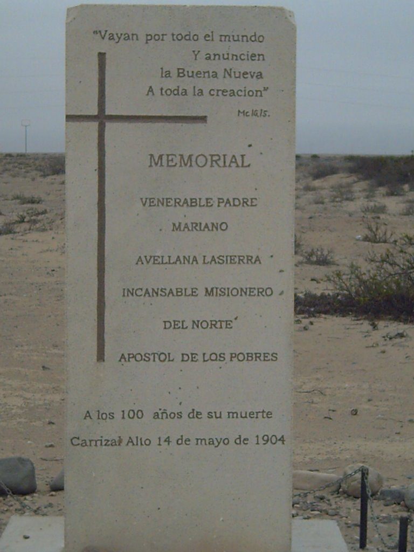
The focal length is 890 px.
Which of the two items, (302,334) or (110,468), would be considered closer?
(110,468)

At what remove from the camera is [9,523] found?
4363 mm

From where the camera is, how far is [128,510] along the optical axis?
3879 millimetres

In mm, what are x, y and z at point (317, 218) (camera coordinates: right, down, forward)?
(2445, -1285, 19688)

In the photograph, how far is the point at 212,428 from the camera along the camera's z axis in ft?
12.7

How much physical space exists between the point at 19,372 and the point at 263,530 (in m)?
4.22

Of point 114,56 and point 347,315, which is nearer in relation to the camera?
point 114,56

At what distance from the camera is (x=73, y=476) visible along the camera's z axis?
3.87 m

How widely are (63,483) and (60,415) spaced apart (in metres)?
1.53

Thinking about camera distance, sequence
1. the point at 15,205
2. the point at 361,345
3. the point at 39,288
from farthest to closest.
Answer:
the point at 15,205, the point at 39,288, the point at 361,345

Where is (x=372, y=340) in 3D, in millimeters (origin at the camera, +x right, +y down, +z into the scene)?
(1632, 642, 8766)

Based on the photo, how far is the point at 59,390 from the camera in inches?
283

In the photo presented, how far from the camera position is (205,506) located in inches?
153

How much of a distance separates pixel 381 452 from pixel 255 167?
2768mm

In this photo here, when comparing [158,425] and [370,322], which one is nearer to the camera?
[158,425]

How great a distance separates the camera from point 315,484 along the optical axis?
5.09 metres

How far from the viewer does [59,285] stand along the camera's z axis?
11.9m

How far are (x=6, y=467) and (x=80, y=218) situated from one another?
190 centimetres

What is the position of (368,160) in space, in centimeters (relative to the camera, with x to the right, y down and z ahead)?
(667, -478, 3669)

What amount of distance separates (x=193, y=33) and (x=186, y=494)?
199cm

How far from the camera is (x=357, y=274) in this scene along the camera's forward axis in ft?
34.2

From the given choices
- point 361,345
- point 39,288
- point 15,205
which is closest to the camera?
point 361,345

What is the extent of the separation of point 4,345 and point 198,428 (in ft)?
16.5
